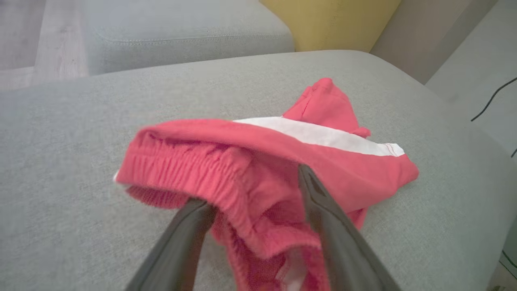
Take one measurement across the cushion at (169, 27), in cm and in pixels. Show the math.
Physical size: about 54.2 cm
Endpoints: (84, 38), (275, 15)
Size in pixels = sqrt((275 - 84)^2 + (38 - 15)^2) = 192 px
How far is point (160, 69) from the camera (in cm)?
29.5
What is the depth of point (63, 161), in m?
0.17
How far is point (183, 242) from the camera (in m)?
0.07
